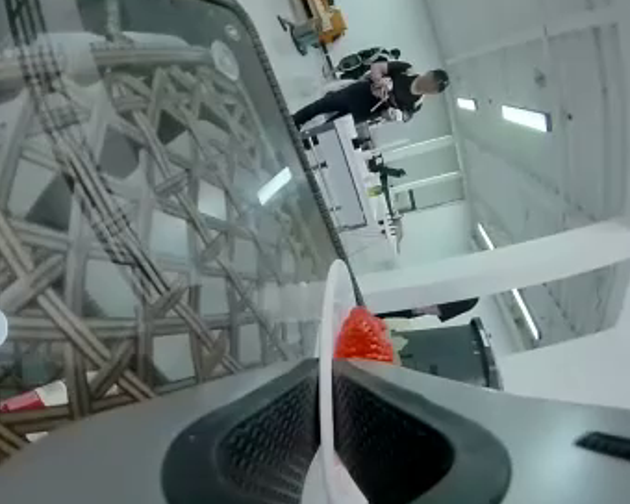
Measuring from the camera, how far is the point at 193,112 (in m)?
0.15

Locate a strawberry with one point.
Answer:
[364,336]

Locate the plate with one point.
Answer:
[328,377]

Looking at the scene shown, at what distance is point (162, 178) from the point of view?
0.12 m

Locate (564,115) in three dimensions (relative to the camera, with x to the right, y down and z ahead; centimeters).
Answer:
(242.0, -126.6, 194.9)

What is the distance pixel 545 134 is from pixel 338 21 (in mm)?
4271

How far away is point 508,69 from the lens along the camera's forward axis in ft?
8.58

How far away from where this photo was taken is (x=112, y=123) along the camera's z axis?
0.316ft

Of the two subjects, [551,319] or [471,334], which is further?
[551,319]

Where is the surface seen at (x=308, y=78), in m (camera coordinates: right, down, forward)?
(-0.103, -2.506, 3.589)

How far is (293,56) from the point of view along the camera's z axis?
3163 mm

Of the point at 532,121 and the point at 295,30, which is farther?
the point at 295,30

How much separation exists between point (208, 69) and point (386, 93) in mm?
2096

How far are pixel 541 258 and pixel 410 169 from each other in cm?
461.8

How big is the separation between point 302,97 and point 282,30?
0.99 meters

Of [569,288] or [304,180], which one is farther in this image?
[569,288]

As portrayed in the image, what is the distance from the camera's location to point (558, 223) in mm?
2634

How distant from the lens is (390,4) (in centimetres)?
409.3

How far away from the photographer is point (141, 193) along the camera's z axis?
110mm
